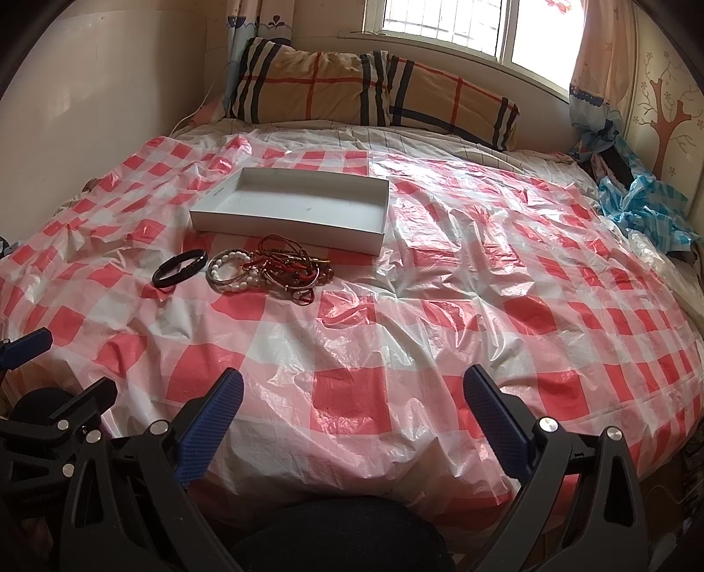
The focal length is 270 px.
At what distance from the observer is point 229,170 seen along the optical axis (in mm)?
567

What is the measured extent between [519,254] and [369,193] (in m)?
0.279

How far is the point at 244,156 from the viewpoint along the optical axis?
0.611m

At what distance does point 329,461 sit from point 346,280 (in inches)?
8.38

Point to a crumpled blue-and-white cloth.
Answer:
(647,206)

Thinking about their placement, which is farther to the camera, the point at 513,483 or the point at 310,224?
the point at 310,224

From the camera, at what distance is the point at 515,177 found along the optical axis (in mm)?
654

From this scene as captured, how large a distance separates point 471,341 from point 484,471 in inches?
5.11

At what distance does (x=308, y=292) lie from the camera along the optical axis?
29.0 cm

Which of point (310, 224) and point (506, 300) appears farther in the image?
point (310, 224)

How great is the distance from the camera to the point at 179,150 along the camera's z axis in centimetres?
60.9

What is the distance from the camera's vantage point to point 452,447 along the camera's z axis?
0.155 meters

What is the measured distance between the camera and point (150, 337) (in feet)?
0.655

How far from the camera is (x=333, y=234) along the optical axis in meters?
0.339

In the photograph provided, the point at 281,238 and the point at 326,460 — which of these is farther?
the point at 281,238

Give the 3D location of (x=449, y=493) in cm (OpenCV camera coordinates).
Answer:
(6.5, 13.5, 13.9)

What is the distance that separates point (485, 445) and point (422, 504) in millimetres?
63

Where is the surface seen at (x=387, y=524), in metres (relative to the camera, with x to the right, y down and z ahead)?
(0.019, 0.128, 0.110)
